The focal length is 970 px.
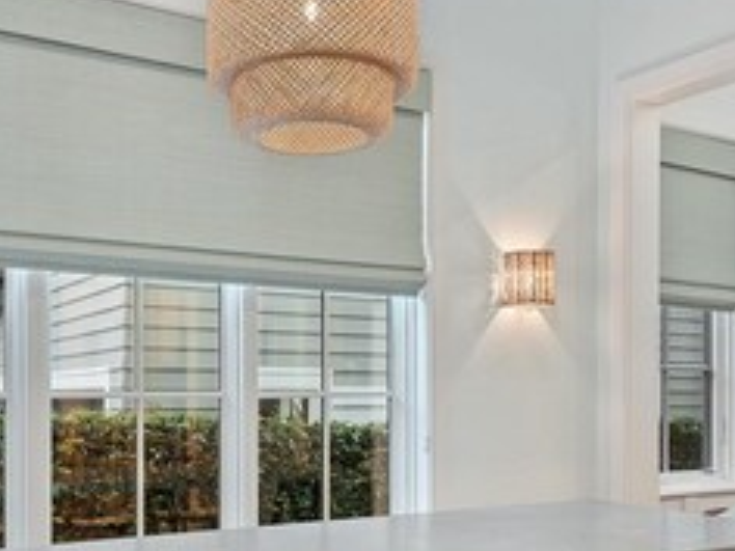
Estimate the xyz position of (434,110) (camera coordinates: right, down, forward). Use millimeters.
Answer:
(258, -655, 4068)

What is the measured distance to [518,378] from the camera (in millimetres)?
4253

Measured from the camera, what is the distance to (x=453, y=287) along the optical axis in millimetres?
4066

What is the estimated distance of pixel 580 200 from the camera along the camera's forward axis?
4.54 m

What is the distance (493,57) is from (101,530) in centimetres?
254

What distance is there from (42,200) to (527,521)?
181 centimetres

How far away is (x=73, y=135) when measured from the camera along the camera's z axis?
3.16m

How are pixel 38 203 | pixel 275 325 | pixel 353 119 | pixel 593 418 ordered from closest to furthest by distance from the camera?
pixel 353 119, pixel 38 203, pixel 275 325, pixel 593 418

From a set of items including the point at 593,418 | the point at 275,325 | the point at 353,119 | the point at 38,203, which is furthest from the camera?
the point at 593,418

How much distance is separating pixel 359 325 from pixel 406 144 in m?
0.75

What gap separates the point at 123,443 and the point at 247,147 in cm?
115

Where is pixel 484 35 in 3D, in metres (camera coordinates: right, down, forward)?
(0.48, -0.99, 4.28)

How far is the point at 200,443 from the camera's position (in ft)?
11.6

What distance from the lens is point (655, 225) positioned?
4.58 meters

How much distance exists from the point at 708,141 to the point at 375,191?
2202 millimetres

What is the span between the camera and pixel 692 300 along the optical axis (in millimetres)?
5067

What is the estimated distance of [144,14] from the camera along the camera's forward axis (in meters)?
3.37

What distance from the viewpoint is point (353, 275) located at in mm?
3761

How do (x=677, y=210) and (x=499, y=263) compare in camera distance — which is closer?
(x=499, y=263)

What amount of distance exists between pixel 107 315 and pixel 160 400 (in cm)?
36

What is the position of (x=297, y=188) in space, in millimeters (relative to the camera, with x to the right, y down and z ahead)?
(-270, -313, 3640)

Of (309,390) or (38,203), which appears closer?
(38,203)

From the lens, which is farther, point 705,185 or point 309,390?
point 705,185
